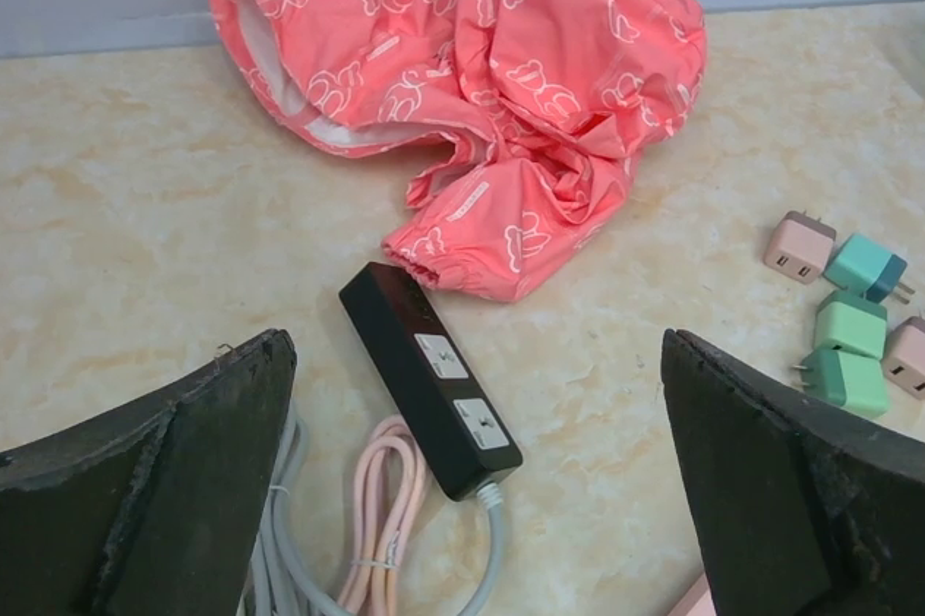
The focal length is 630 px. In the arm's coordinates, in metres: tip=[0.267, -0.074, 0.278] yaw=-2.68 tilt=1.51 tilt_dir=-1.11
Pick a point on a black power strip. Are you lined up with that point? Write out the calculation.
Black power strip: pixel (467, 444)
Going straight down, the gripper lands at: (447, 572)
Error right in the picture ≈ 0.009 m
Error up in the picture ≈ 0.056 m
Picture right, in the arm's axes = (cos(yaw), sin(yaw)) = (cos(-2.68), sin(-2.68)) = (-0.895, -0.445)
Picture up, in the arm's axes = (-sin(yaw), cos(yaw)) = (0.445, -0.895)
Move = error right × picture right + error up × picture up = 0.009 × (-0.895, -0.445) + 0.056 × (0.445, -0.895) = (0.017, -0.054) m
New position = tip + move = (0.267, -0.074) + (0.017, -0.054) = (0.284, -0.128) m
Distance to move = √(0.017² + (-0.054)²) = 0.057 m
Lined up (within 0.02 m)? 0.057 ≥ 0.02, so no
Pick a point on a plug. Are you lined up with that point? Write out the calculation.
Plug: pixel (864, 271)
Going straight down, the gripper lands at: (447, 572)
Error right in the picture ≈ 0.313 m
Error up in the picture ≈ 0.212 m
Picture right, in the arm's axes = (cos(yaw), sin(yaw)) = (cos(-2.68), sin(-2.68)) = (-0.895, -0.445)
Picture up, in the arm's axes = (-sin(yaw), cos(yaw)) = (0.445, -0.895)
Move = error right × picture right + error up × picture up = 0.313 × (-0.895, -0.445) + 0.212 × (0.445, -0.895) = (-0.186, -0.329) m
New position = tip + move = (0.267, -0.074) + (-0.186, -0.329) = (0.081, -0.403) m
Distance to move = √((-0.186)² + (-0.329)²) = 0.378 m
Lined up (within 0.02 m)? 0.378 ≥ 0.02, so no
